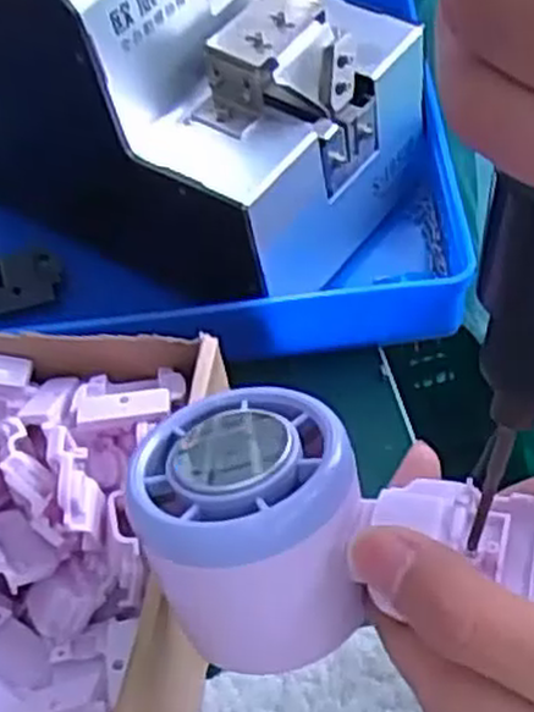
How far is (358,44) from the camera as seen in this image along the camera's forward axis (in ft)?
1.260

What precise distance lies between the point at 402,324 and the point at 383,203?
65mm

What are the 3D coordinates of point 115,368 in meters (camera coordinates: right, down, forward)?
(-0.053, 0.005, 0.339)

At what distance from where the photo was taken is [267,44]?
0.353 m

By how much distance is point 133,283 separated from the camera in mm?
431

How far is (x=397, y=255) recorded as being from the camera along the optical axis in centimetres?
42.4

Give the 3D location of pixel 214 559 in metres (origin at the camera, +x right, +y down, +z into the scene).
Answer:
(-0.011, 0.046, 0.206)

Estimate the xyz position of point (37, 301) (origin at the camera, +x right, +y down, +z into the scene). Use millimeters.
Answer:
(-100, -23, 425)

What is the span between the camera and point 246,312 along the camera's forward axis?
0.370 meters

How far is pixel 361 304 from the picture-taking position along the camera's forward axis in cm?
37.2

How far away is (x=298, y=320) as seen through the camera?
0.376 m

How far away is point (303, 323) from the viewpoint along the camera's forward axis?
37.7 cm

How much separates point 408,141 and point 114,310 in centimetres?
15.3

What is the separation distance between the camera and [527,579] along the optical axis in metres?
0.227

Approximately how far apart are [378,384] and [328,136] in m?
0.103

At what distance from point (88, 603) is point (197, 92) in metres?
0.200
